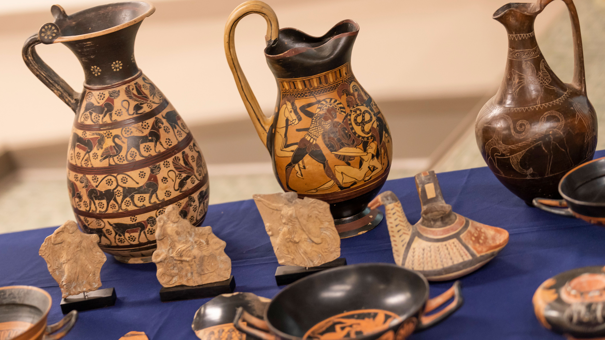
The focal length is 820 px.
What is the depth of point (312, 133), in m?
1.099
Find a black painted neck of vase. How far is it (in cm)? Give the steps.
Location: (311, 51)
Edges: (267, 63), (356, 37)
Size in the image = √((356 − 267)² + (63 − 37)²) = 93 px
True size ≈ 12.2 cm
Depth = focal length × true size ÷ size in the image = 820 × 12.2 ÷ 93 = 107.6 cm
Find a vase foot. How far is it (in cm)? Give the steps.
Location: (358, 223)
Edges: (337, 231), (382, 214)
Size in the image = √((382 − 337)² + (231 − 214)²) = 48 px
True size ≈ 6.8 cm
Depth = focal length × true size ÷ size in the image = 820 × 6.8 ÷ 48 = 116.2 cm
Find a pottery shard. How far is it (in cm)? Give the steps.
Location: (299, 229)
Edges: (255, 194), (334, 259)
Size in the image = √((334 − 255)² + (259 − 194)²) = 102 px
True size ≈ 12.9 cm
Depth = focal length × true size ÷ size in the image = 820 × 12.9 ÷ 102 = 103.7 cm
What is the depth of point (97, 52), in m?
1.087
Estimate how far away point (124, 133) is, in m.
1.097
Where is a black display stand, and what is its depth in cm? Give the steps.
Location: (197, 290)
Edges: (160, 296), (235, 285)
Size in the image = √((235 − 160)² + (296 − 285)²) = 76 px
True size ≈ 9.7 cm
Depth = focal length × true size ÷ size in the image = 820 × 9.7 ÷ 76 = 104.7 cm
